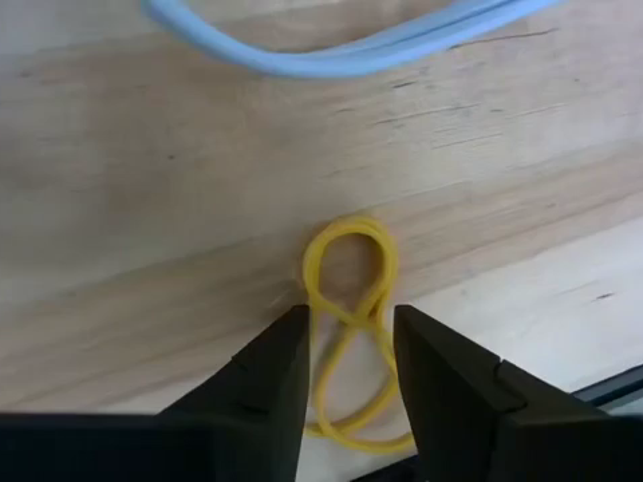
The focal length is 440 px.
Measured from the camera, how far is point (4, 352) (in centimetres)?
9.5

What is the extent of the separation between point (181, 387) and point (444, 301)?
0.258 feet

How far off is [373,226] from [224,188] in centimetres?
3.7

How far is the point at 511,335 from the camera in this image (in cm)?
14.7

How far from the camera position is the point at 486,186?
0.116 metres

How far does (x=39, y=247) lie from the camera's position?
8.8cm

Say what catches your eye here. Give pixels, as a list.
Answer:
- yellow rubber band [347,240]

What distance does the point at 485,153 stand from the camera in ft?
0.364

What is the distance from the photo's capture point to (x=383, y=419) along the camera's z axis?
143 millimetres

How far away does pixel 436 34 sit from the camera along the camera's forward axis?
0.091 m

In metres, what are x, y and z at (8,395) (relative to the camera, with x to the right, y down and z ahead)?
(-0.074, 0.036, 0.100)

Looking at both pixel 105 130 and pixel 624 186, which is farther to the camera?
pixel 624 186

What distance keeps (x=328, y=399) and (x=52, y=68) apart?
0.109m

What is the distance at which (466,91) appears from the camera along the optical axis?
10.2 cm

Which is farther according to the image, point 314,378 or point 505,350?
point 505,350

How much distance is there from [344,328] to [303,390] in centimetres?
3.6

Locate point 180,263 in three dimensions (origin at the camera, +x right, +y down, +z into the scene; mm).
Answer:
(-32, 5, 99)

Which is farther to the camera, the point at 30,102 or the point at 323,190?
the point at 323,190
